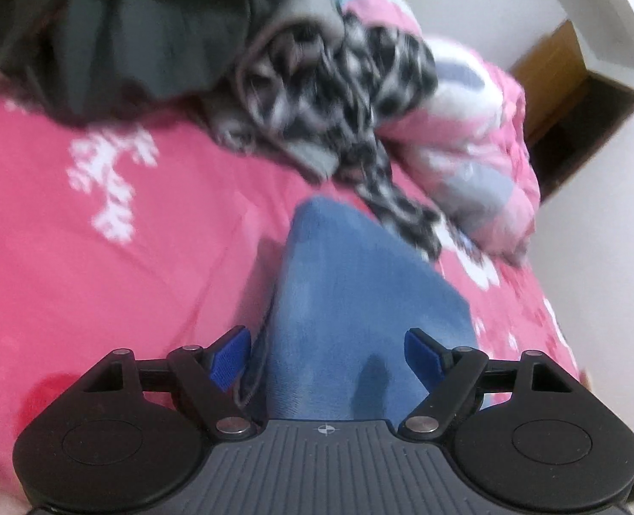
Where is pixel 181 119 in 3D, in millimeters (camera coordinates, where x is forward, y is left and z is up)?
(280, 136, 138)

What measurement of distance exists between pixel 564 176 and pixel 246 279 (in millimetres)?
2475

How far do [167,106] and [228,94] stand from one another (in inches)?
2.62

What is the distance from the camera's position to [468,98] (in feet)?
1.669

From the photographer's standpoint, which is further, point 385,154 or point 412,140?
point 412,140

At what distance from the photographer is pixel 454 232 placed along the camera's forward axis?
0.592 m

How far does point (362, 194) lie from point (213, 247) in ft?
0.852

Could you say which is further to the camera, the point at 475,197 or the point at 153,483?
the point at 475,197

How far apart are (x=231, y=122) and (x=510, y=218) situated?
0.564 metres

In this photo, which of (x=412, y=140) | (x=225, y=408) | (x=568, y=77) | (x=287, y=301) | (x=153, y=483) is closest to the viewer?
(x=153, y=483)

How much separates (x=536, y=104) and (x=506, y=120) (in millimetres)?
2043

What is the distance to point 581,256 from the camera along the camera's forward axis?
4.653 feet

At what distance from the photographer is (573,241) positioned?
1.509m

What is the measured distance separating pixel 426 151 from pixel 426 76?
177 millimetres

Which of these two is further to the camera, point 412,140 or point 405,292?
point 412,140

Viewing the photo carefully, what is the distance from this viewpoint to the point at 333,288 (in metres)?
0.178

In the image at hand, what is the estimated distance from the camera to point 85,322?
12.4cm

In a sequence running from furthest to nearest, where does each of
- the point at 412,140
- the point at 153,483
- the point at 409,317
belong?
the point at 412,140 → the point at 409,317 → the point at 153,483

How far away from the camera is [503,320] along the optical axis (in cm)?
47.4

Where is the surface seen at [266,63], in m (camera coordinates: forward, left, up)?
(0.264, 0.050, 0.186)

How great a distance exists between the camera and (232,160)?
294mm

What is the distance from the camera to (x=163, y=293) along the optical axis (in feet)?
0.539

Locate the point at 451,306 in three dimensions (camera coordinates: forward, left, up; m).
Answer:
(0.265, -0.119, -0.043)
